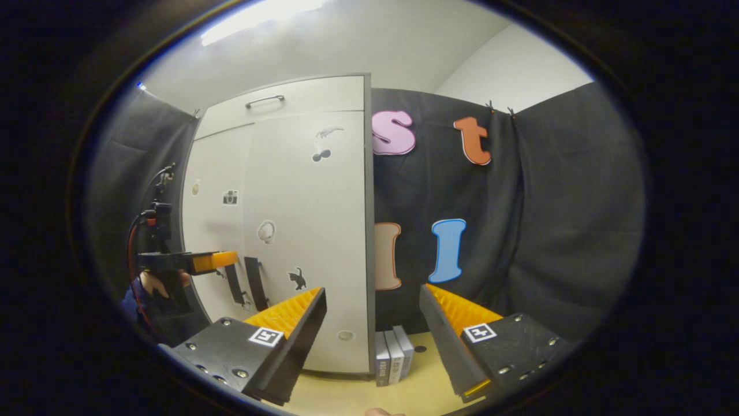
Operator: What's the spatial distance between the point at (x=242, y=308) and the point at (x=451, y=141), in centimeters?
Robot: around 97 centimeters
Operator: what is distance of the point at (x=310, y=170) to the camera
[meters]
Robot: around 0.34 meters
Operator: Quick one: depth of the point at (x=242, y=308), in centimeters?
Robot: around 32 centimeters
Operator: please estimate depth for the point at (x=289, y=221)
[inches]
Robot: around 13 inches
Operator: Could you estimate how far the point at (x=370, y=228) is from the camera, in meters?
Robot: around 0.35 meters
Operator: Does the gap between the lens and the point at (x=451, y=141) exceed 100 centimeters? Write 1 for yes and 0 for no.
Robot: 0
